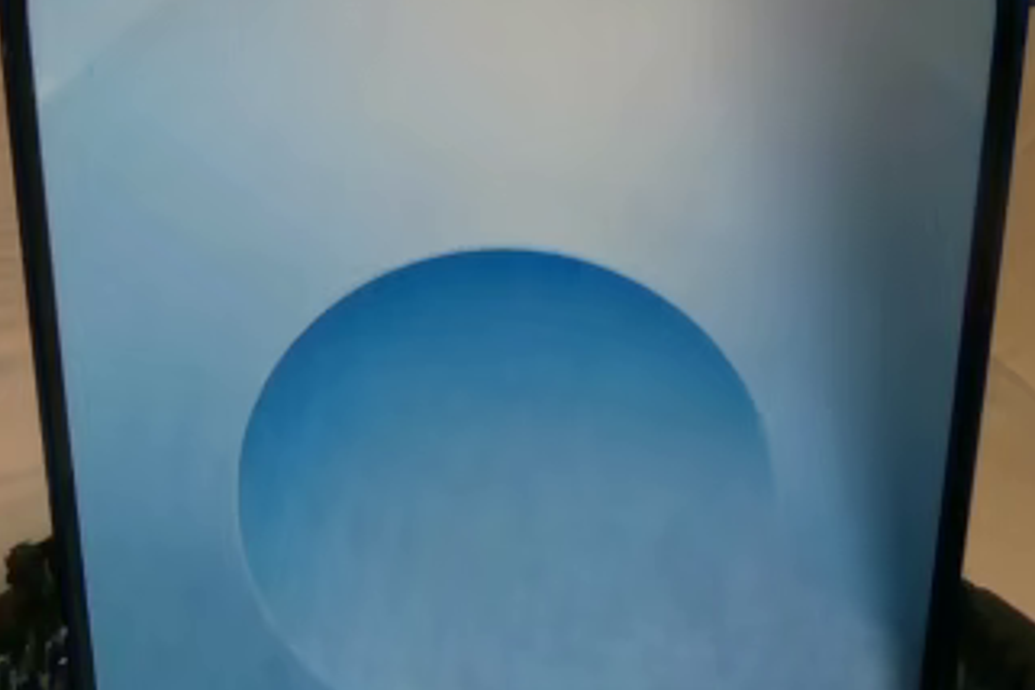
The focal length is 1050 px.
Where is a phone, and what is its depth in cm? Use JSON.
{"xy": [511, 153], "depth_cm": 7.9}
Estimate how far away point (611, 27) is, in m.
0.08
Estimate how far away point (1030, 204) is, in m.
0.75
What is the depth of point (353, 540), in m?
0.09
